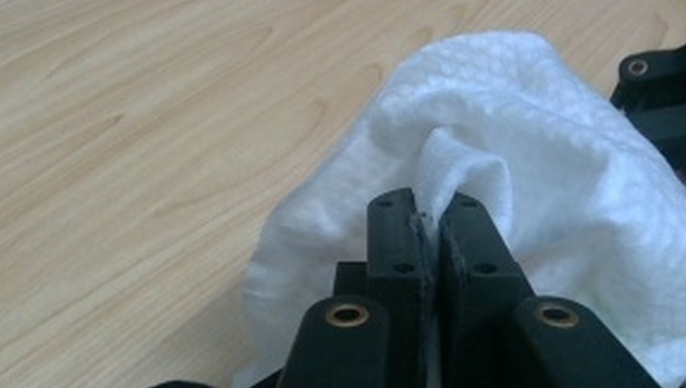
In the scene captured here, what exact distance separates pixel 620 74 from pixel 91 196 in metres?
0.201

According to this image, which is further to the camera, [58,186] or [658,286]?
[58,186]

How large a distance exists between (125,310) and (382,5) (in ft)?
0.751

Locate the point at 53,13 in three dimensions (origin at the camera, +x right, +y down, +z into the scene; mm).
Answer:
(-156, -98, 294)

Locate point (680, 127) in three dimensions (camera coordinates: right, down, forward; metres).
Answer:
(0.090, -0.018, 0.133)

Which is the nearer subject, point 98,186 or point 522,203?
point 522,203

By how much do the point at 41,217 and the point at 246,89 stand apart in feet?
0.357

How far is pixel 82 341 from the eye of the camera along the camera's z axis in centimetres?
18.1

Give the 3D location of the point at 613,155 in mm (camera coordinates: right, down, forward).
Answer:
(49, -7, 91)

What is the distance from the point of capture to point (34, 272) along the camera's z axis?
0.645 ft

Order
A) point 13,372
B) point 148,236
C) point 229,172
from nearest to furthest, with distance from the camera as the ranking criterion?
1. point 13,372
2. point 148,236
3. point 229,172

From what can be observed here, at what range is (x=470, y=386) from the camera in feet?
0.250

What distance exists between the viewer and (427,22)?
12.27 inches

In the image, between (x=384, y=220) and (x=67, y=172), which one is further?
(x=67, y=172)

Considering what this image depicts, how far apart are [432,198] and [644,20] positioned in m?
0.316

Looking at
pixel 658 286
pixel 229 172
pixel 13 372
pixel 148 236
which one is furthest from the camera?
pixel 229 172

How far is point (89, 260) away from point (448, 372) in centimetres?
16.6

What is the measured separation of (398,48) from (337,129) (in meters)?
0.075

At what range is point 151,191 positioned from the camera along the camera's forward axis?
0.223m

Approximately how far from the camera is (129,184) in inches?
8.83

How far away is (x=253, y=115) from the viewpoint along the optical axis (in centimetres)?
25.4

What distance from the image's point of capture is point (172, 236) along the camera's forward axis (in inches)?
8.24

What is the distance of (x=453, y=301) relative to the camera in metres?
0.079
